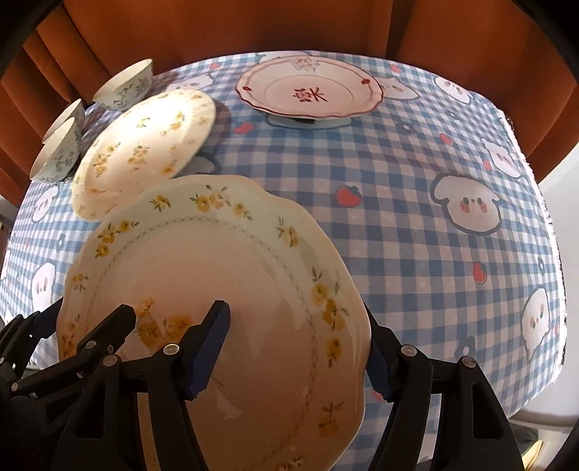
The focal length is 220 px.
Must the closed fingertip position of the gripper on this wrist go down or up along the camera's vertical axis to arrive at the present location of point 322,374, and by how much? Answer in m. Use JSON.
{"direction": "down", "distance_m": 0.025}

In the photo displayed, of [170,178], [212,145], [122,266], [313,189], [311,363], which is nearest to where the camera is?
[311,363]

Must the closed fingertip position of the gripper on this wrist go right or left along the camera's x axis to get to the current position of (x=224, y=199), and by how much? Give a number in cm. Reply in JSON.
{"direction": "left", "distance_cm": 4.0}

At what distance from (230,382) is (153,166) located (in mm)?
222

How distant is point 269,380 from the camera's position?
0.353ft

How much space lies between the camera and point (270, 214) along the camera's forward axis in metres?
0.12

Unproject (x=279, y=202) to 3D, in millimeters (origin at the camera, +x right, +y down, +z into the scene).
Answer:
(-4, -24, 117)

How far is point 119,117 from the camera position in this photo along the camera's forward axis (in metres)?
0.21

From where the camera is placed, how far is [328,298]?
103mm

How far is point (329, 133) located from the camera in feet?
0.71

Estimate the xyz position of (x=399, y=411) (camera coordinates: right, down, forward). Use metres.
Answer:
(0.031, 0.046, 0.044)

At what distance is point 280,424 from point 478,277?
0.697 feet

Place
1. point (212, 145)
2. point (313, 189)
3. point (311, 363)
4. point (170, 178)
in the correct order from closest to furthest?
point (311, 363)
point (170, 178)
point (313, 189)
point (212, 145)

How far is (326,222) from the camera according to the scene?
18.0 centimetres

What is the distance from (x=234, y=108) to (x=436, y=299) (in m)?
0.31

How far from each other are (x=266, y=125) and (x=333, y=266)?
197mm

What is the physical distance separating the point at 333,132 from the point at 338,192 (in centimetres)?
8.4

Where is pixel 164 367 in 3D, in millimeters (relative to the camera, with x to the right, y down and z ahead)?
(-43, 41, 60)

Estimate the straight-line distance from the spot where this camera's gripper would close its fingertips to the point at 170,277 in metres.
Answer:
0.08

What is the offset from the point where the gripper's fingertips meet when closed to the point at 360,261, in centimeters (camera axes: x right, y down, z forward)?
(5.5, -2.6, 3.9)

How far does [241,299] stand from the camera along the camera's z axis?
126 mm

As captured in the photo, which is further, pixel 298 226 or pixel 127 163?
pixel 127 163

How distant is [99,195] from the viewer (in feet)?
0.57

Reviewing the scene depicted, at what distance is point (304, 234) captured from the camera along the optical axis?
113 mm

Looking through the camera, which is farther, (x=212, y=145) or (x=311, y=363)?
(x=212, y=145)

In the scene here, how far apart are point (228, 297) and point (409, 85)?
1.397 ft

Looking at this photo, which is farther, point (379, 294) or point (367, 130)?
point (367, 130)
